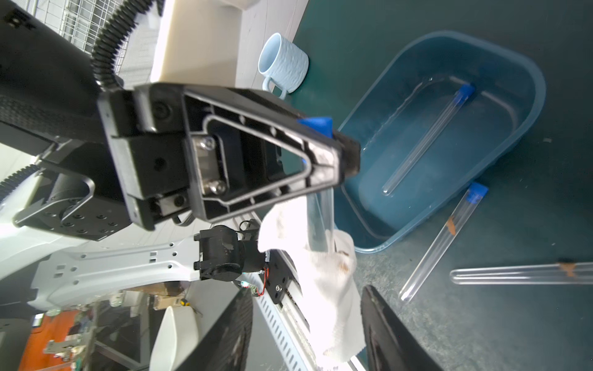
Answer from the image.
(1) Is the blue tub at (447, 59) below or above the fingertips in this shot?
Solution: In the shot, the blue tub at (447, 59) is above the fingertips.
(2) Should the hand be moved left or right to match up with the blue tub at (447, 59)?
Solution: Right for the blue tub at (447, 59).
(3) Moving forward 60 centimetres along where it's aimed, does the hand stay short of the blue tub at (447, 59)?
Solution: no
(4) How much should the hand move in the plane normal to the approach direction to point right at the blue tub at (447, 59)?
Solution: Move the gripper 17.4 centimetres to the right and 9.9 centimetres up.
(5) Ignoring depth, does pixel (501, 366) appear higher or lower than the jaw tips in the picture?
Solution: Pixel (501, 366) is lower in the picture.
